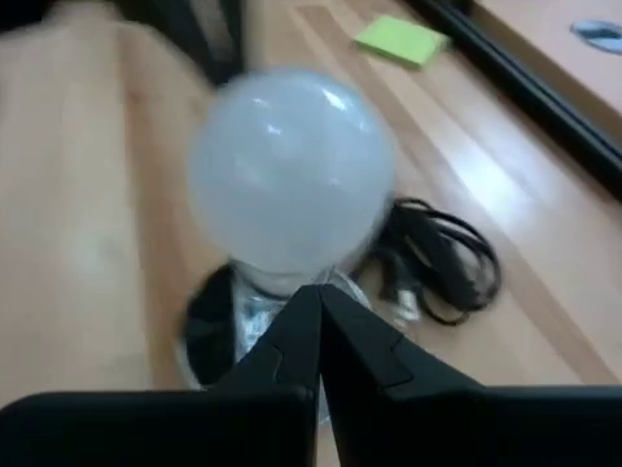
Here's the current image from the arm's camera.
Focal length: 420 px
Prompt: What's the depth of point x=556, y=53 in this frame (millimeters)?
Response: 436 millimeters

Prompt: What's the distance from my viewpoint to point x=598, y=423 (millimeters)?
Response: 38 millimeters

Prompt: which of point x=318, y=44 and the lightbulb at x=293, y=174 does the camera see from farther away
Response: point x=318, y=44

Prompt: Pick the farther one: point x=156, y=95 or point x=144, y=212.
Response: point x=156, y=95

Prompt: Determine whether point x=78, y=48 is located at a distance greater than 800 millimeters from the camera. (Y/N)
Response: N

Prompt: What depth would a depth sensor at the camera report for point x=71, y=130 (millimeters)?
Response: 305 millimeters

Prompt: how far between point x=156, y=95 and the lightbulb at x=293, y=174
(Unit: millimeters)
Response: 268 millimeters

